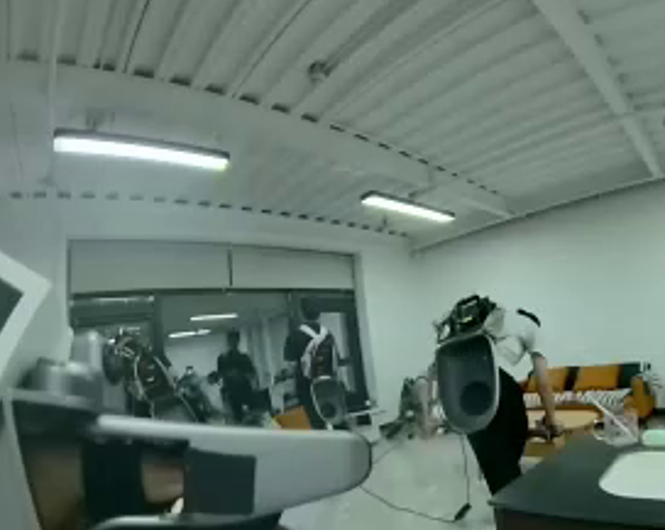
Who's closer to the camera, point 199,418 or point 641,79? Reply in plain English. It looks like point 641,79 is nearer.
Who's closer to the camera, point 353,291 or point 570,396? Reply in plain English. It looks like point 570,396 is nearer.
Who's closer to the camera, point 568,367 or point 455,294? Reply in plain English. It looks like point 568,367 is nearer.
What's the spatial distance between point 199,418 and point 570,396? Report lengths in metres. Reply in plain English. Estimated: 4.17m.
